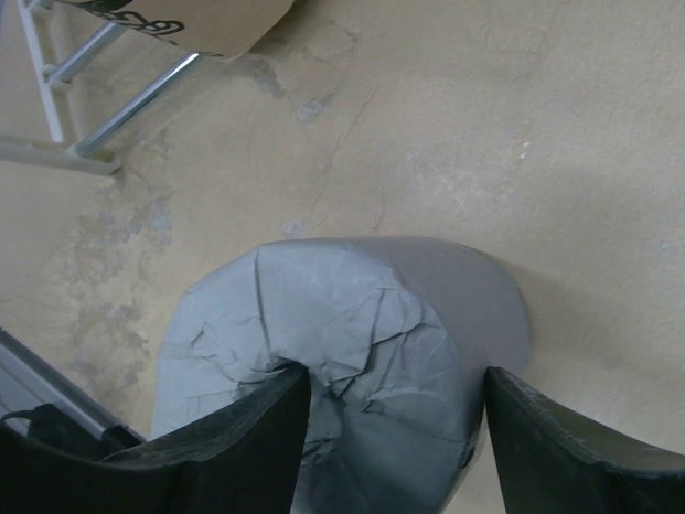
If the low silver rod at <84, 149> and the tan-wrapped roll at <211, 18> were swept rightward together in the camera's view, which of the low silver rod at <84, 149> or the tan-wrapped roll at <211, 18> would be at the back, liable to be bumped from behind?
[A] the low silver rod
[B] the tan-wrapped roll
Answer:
[A]
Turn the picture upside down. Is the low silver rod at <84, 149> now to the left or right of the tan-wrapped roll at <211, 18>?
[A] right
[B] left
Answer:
[A]
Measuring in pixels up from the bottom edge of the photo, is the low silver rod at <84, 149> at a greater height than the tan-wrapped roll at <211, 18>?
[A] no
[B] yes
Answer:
[A]
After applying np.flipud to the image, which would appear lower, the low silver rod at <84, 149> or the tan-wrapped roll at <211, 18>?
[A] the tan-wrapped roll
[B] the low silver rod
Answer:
[A]
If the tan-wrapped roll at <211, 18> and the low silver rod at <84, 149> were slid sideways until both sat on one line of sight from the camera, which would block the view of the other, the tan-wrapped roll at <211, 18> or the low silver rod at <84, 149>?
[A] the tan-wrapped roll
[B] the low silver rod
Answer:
[A]
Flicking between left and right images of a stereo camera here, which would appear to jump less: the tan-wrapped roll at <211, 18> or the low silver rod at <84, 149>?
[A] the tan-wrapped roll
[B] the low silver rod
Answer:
[B]
